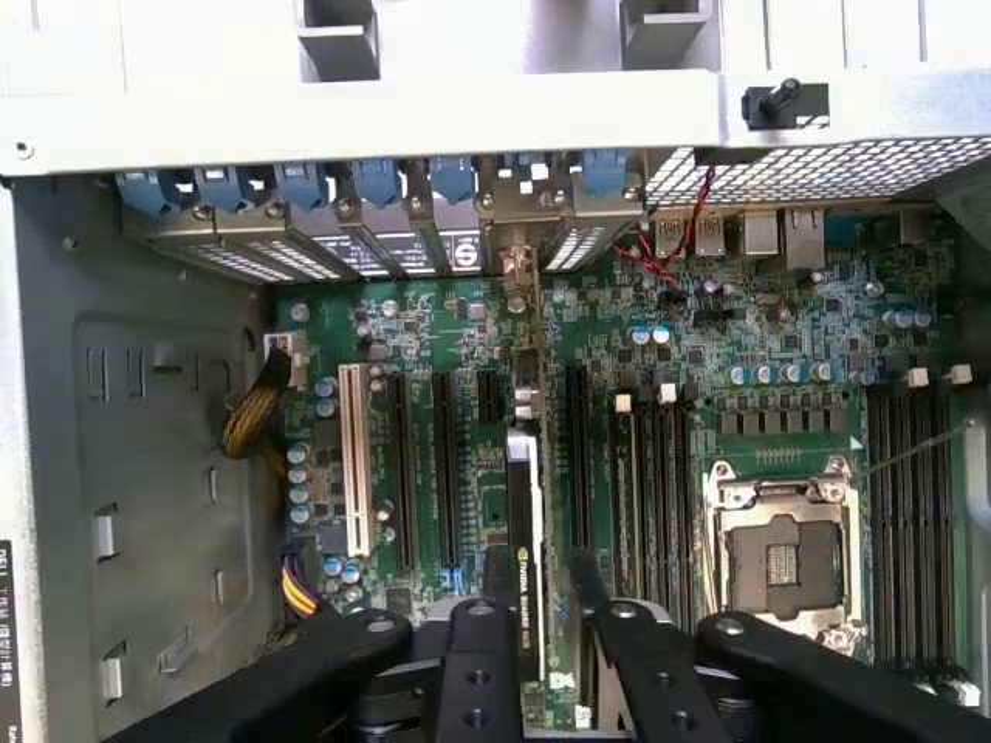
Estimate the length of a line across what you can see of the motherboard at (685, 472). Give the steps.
True size ~ 30.0 cm
Opposite edges: (287, 526), (924, 441)
Size in the image = sqrt((924 - 287)**2 + (526 - 441)**2) = 643 px
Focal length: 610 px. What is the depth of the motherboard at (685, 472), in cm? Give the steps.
Distance = focal length * true size / size in the image = 610 * 30.0 / 643 = 28.5 cm
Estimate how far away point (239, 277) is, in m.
0.25
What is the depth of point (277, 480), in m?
0.28
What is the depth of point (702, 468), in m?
0.29
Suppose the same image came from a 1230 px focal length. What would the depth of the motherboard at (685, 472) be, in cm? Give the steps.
Distance = focal length * true size / size in the image = 1230 * 30.0 / 643 = 57.4 cm
